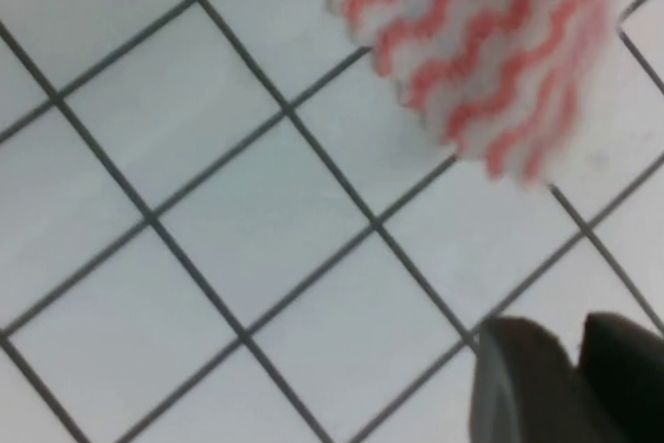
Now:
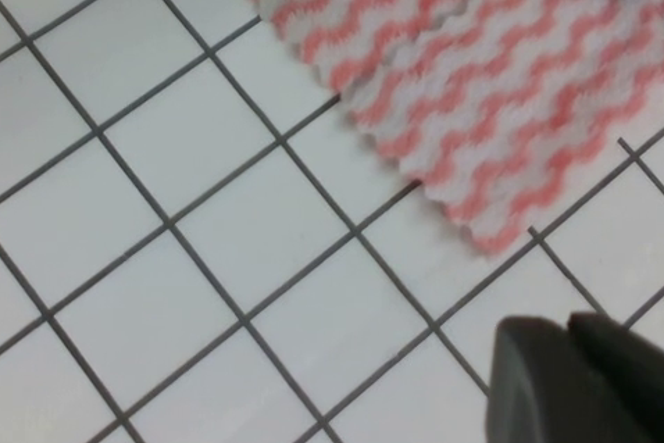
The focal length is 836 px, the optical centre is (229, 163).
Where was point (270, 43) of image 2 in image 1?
out of view
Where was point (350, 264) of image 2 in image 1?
[190, 35]
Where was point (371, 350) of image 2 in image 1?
[212, 136]
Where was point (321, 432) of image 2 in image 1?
[148, 229]
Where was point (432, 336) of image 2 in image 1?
[285, 121]
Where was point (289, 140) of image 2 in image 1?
out of view
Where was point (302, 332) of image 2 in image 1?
[128, 114]
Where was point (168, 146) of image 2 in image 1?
out of view
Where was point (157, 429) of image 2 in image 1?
out of view
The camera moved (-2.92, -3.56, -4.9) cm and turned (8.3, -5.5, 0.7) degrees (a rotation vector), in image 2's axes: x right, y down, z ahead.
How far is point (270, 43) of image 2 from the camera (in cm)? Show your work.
In image 1: out of view, so can't triangulate
Depth by eye ≈ 30.2 cm
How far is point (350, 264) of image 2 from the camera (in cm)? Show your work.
In image 1: (190, 35)
Lens distortion: small
With the camera's turn undone = (190, 35) rotated by (-8.3, 5.5, -0.7) degrees = (270, 157)
Parallax in y = 157 - 264 = -107 px
Pixels from centre = 157 - 163 = -6 px
Depth = (focal length × move down - pixels from centre × move ahead) / parallax = (836 × (-3.56) - (-6) × (-4.9)) / (-107) = (-2976.16 - 29.4) / (-107) = -3005.56 / (-107) = 28.1 cm
